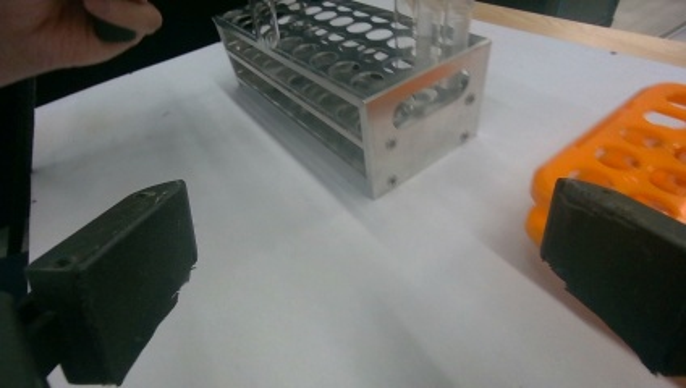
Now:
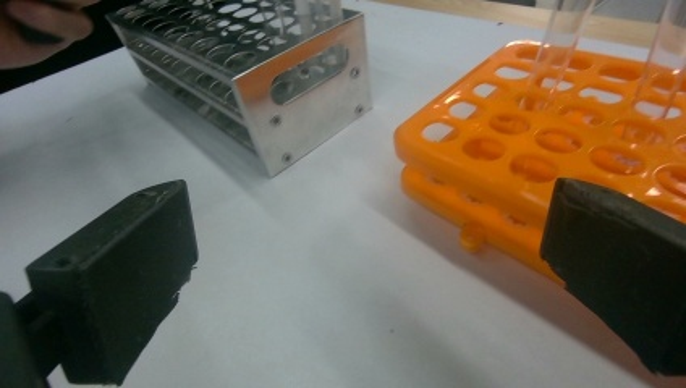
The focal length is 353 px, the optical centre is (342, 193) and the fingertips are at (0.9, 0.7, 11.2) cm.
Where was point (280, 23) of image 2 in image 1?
[399, 43]
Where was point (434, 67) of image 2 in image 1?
[540, 96]
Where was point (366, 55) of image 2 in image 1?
[484, 82]
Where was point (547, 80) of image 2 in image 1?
out of view
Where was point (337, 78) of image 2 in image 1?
[453, 104]
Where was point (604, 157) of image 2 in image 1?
out of view
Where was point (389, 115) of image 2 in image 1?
[495, 145]
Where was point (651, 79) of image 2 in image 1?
out of view
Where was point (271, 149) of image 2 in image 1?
[380, 172]
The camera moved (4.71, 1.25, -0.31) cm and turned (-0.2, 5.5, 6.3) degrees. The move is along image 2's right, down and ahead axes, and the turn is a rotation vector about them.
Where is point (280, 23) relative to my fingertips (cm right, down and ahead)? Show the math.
Same point in image 1: (399, 43)
Lens distortion: small
With the camera's turn undone = (399, 43) rotated by (0.2, -5.5, -6.3) degrees = (348, 39)
Shift in x = 348 - 280 = 68 px
Pixels from centre = 348 - 342 = 6 px
Depth = (focal length × move right - pixels from centre × move ahead) / shift = (353 × 4.71 - 6 × (-0.31)) / 68 = (1662.63 - (-1.86)) / 68 = 1664.49 / 68 = 24.5 cm
Right of the camera ≈ -4.3 cm
Down from the camera ≈ -11.9 cm
Offset = (right, down, depth) - fingertips = (-4.3, -11.9, 24.5) - (0.9, 0.7, 11.2) = (-5.2, -12.6, 13.3) cm
Between the fingers? no
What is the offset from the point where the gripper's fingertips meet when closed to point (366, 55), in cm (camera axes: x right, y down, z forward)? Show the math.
Same point in image 1: (484, 82)
Lens distortion: small
With the camera's turn undone = (484, 82) rotated by (0.2, -5.5, -6.3) degrees = (434, 71)
Shift in x = 434 - 366 = 68 px
Pixels from centre = 434 - 342 = 92 px
Depth = (focal length × move right - pixels from centre × move ahead) / shift = (353 × 4.71 - 92 × (-0.31)) / 68 = (1662.63 - (-28.52)) / 68 = 1691.15 / 68 = 24.9 cm
Right of the camera = (x - centre x) × depth / focal length = (366 - 342) × 24.9 / 353 = 1.7 cm
Down from the camera = (y - centre y) × depth / focal length = (55 - 193) × 24.9 / 353 = -9.7 cm
Offset = (right, down, depth) - fingertips = (1.7, -9.7, 24.9) - (0.9, 0.7, 11.2) = (0.8, -10.4, 13.7) cm
Between the fingers? no
